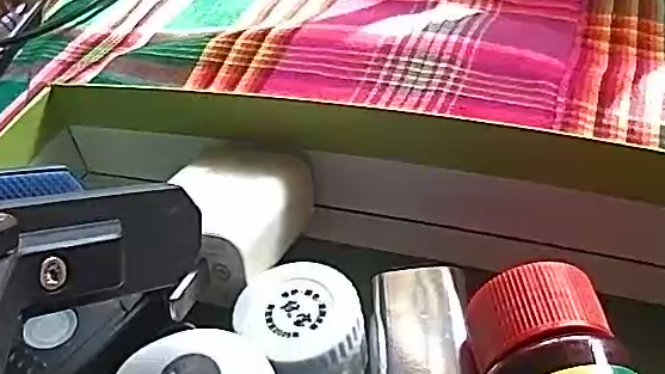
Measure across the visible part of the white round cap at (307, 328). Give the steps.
Actual size ≈ 2.3 cm
Endpoints: (268, 356), (358, 294)
Size in pixels = √((358 − 268)² + (356 − 294)²) = 109 px
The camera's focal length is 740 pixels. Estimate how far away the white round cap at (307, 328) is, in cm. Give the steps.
Depth = focal length × actual size / size in pixels = 740 × 2.3 / 109 = 15.6 cm
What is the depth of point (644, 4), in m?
0.259
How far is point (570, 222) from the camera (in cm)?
16.7
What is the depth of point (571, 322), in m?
0.128
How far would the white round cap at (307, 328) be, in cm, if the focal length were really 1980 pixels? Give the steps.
Depth = focal length × actual size / size in pixels = 1980 × 2.3 / 109 = 41.8 cm
